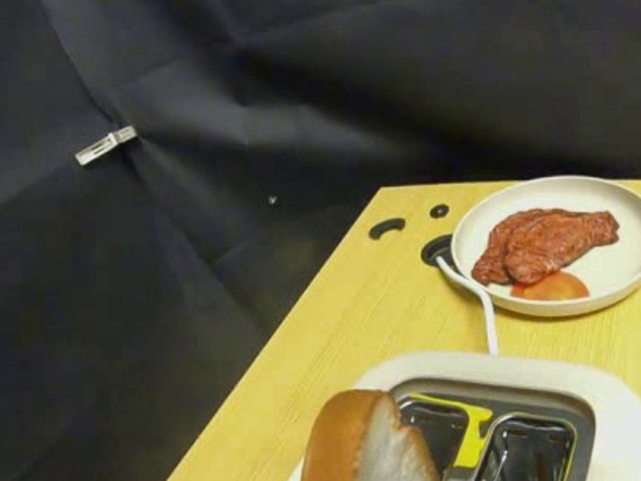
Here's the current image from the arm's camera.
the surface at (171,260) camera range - 86.4 cm
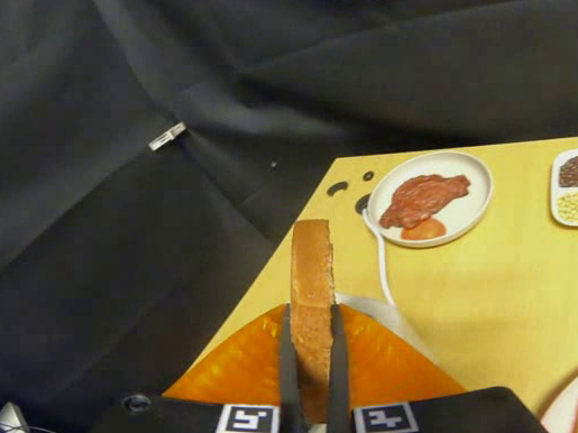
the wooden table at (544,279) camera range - 35.5 cm
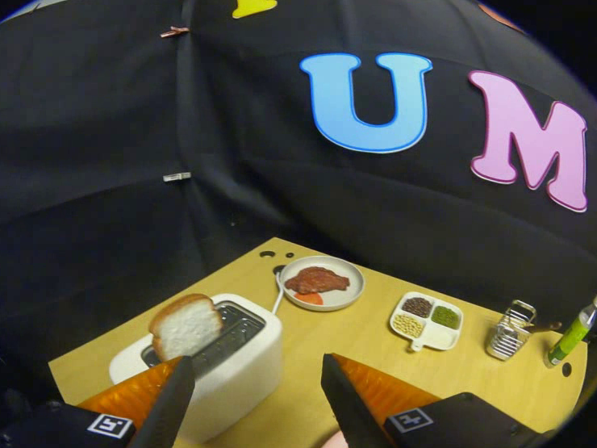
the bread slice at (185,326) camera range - 22.8 cm
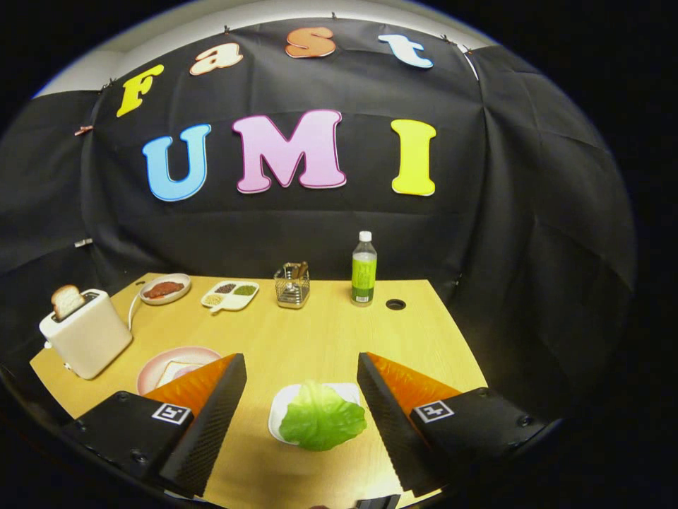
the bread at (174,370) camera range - 29.1 cm
